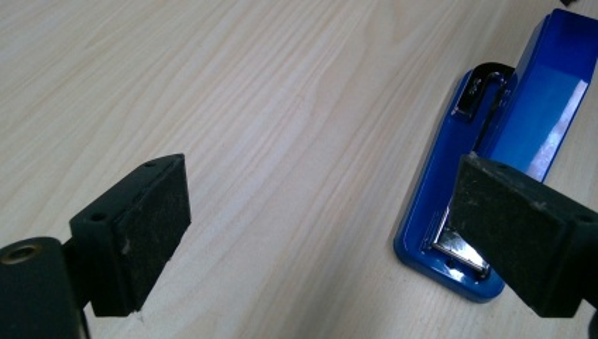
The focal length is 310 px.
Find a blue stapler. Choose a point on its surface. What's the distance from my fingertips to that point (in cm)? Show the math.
Where the fingertips would meet: at (326, 175), depth ≈ 11.2 cm
Blue stapler: at (514, 105), depth ≈ 13.4 cm
Ahead = object depth − fingertip depth = 13.4 − 11.2 = 2.2 cm
Right of the fingertips ≈ 8.5 cm
Down from the fingertips ≈ -3.0 cm
Straight-line distance = √(ahead² + right² + down²) = √(2.2² + 8.5² + (-3.0)²) = 9.3 cm
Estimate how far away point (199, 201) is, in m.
0.167
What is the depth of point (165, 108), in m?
0.196
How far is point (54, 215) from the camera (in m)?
0.167
